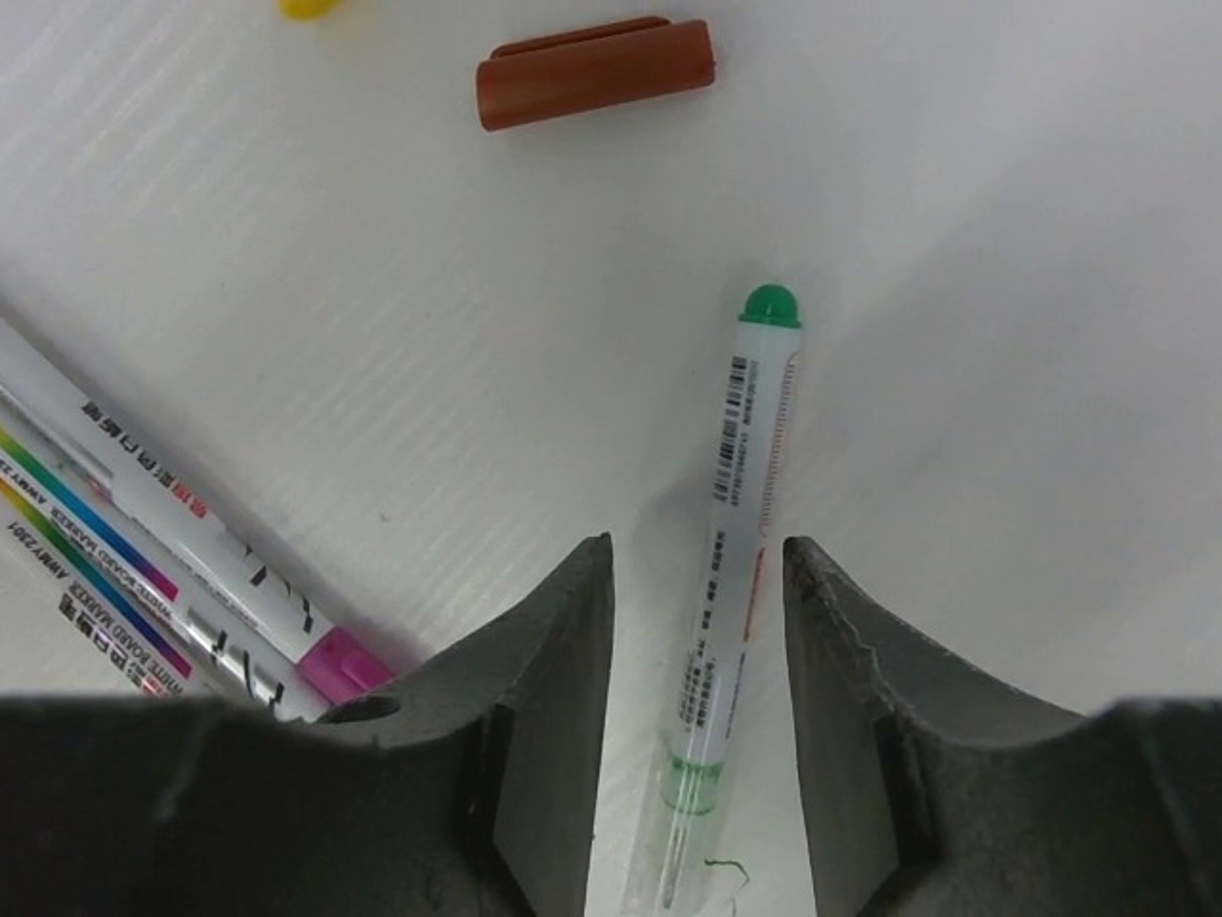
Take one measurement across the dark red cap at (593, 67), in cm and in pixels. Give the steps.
True size ≈ 4.1 cm
Opposite edges: (476, 92), (711, 43)
Size in the image = √((711 - 476)² + (92 - 43)²) = 240 px
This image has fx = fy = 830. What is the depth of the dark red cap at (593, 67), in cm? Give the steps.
Distance = focal length × true size / size in the image = 830 × 4.1 / 240 = 14.2 cm
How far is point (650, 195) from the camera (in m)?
0.153
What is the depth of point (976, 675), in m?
0.086
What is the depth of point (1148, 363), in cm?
15.9
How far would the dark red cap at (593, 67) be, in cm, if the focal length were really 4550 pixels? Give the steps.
Distance = focal length × true size / size in the image = 4550 × 4.1 / 240 = 77.7 cm
